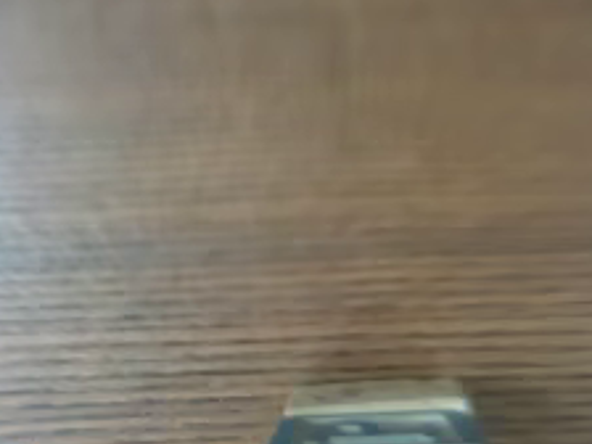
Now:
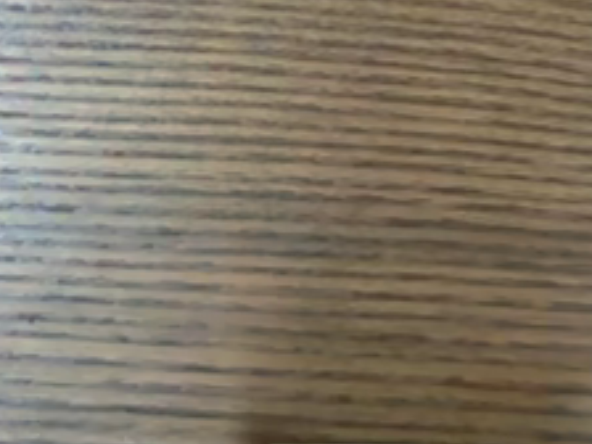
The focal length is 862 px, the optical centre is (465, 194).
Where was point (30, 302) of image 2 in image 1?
[131, 306]
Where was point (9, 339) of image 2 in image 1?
[119, 332]
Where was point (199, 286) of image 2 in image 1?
[242, 286]
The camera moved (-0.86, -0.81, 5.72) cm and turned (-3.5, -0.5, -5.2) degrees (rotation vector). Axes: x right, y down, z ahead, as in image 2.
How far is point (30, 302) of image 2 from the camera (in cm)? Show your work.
Same point in image 1: (131, 306)
Lens distortion: small
With the camera's turn undone = (131, 306) rotated by (3.5, 0.5, 5.2) degrees = (135, 223)
Shift in x = 135 - 30 = 105 px
Pixels from centre = 135 - 465 = -330 px
Depth = (focal length * move right - pixels from centre * move ahead) / shift = (862 * (-0.86) - (-330) * 5.72) / 105 = (-741.32 - (-1887.6)) / 105 = 1146.28 / 105 = 10.9 cm
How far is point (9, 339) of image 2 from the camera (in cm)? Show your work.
Same point in image 1: (119, 332)
Lens distortion: small
With the camera's turn undone = (119, 332) rotated by (3.5, 0.5, 5.2) degrees = (121, 247)
Shift in x = 121 - 9 = 112 px
Pixels from centre = 121 - 465 = -344 px
Depth = (focal length * move right - pixels from centre * move ahead) / shift = (862 * (-0.86) - (-344) * 5.72) / 112 = (-741.32 - (-1967.68)) / 112 = 1226.36 / 112 = 10.9 cm
